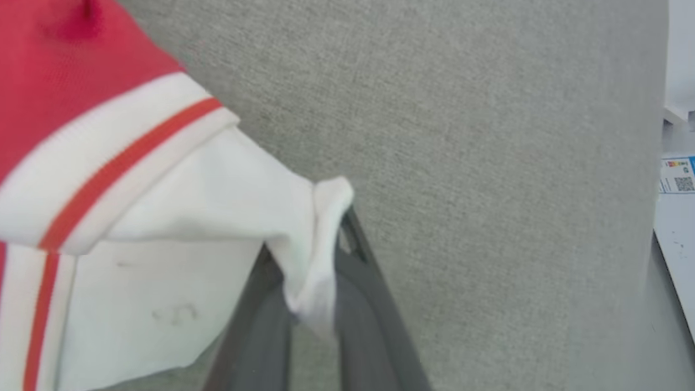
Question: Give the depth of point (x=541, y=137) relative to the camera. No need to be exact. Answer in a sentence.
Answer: I'd estimate 9 inches.

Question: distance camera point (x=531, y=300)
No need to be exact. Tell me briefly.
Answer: Approximately 9 inches.

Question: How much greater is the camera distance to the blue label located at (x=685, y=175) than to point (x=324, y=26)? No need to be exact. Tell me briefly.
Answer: Roughly 23 inches farther from the camera.

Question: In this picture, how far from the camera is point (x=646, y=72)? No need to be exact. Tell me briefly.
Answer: 11 inches from the camera.

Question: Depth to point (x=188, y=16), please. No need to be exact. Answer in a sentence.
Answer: Point (x=188, y=16) sits about 6 inches away.

